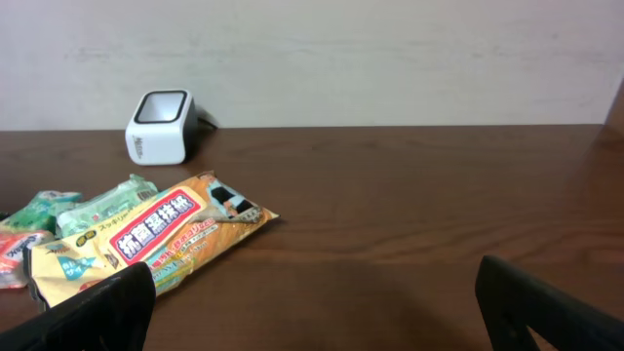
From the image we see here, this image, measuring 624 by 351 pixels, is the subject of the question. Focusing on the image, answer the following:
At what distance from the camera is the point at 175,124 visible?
478 millimetres

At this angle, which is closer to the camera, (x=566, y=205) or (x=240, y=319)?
(x=240, y=319)

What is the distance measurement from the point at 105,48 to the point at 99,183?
0.256 m

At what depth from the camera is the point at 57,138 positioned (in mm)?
610

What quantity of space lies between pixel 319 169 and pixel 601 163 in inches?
16.58

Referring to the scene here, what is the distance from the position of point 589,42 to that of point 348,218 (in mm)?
552

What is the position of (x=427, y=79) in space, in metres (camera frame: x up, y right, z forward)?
(0.173, 0.217, 0.576)

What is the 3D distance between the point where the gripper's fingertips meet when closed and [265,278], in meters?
0.222

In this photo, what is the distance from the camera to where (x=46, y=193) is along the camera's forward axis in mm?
383

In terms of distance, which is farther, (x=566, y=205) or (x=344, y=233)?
(x=566, y=205)

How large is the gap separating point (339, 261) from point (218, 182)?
0.156 metres

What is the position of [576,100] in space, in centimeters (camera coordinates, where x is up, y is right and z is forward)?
(14.0, 50.9, 59.6)

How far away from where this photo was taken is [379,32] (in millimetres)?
538

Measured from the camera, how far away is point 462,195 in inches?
16.10

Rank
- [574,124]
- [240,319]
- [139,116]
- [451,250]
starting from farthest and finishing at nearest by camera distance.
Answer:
[574,124]
[139,116]
[451,250]
[240,319]

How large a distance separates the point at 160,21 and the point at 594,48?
2.470 feet

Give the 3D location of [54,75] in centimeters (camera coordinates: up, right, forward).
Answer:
(18.1, -46.7, 57.4)

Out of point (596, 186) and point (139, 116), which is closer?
point (596, 186)

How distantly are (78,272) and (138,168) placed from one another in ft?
0.832

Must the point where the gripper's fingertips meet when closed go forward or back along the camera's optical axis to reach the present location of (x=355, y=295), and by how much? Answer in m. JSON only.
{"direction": "forward", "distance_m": 0.188}

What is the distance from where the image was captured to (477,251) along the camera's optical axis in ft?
1.061

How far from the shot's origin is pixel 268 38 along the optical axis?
542mm

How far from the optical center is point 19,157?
545mm

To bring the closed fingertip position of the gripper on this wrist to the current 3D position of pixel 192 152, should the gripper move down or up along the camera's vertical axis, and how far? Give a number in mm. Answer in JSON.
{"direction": "up", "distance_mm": 72}

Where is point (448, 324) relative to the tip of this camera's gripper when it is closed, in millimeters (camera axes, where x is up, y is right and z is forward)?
(-87, 114, 161)

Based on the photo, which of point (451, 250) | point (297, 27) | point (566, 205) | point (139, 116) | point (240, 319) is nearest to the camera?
point (240, 319)

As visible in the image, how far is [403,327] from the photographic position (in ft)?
0.839
